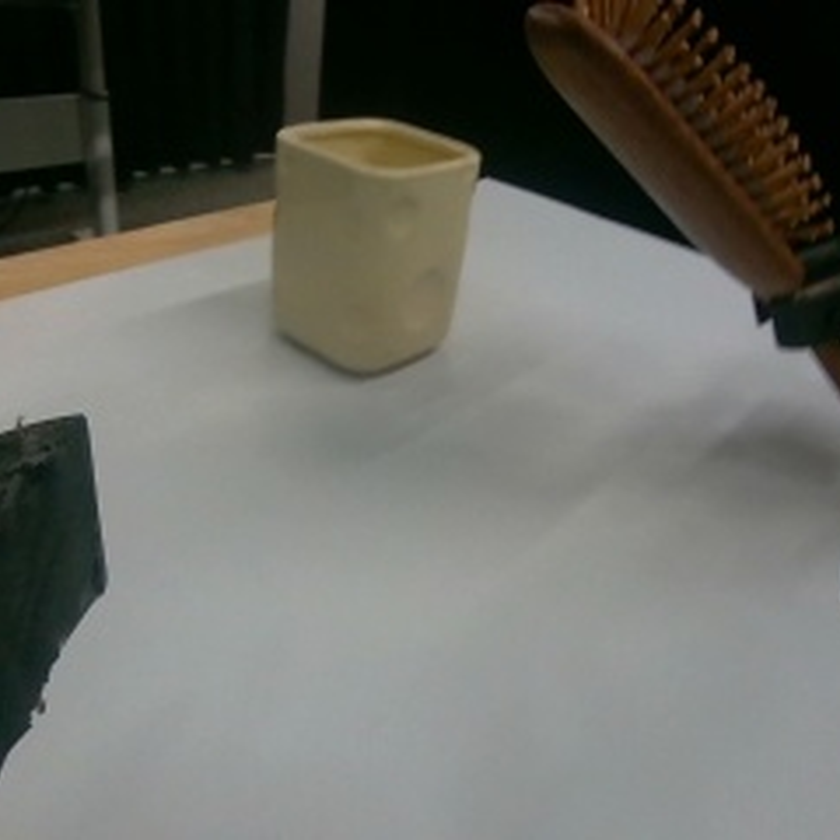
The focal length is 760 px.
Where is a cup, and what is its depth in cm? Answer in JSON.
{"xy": [372, 190], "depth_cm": 34.0}
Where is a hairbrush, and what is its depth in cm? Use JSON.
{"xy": [635, 61], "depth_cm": 25.1}
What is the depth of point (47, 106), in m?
1.65
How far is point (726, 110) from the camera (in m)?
0.26
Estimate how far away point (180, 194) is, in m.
2.35
